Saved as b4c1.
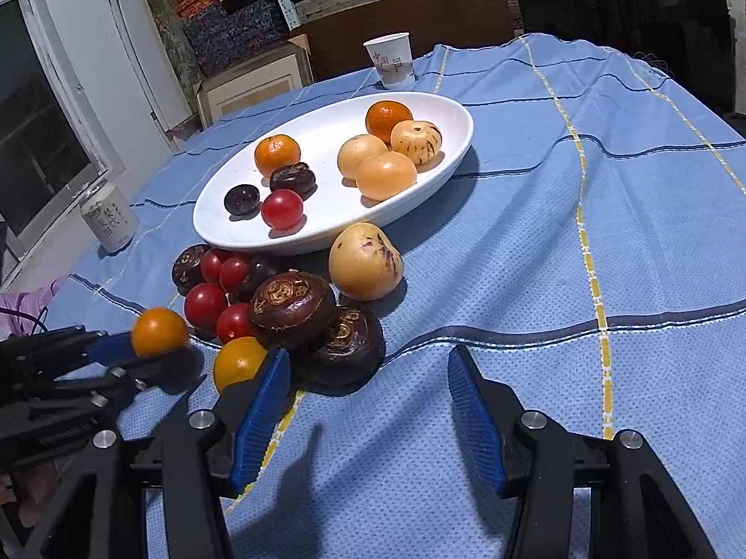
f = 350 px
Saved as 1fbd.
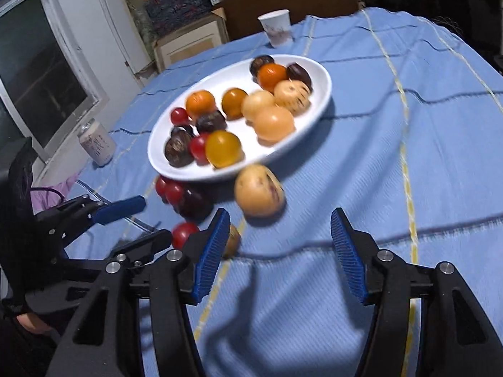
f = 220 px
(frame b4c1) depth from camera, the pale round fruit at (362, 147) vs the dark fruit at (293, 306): farther
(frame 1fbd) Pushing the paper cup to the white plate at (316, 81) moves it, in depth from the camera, closer
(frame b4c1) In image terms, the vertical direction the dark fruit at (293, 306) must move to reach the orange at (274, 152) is up.
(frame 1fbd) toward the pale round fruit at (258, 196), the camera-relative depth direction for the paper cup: closer
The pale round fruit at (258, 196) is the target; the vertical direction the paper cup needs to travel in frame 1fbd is down.
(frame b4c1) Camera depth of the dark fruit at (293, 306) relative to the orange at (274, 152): closer.
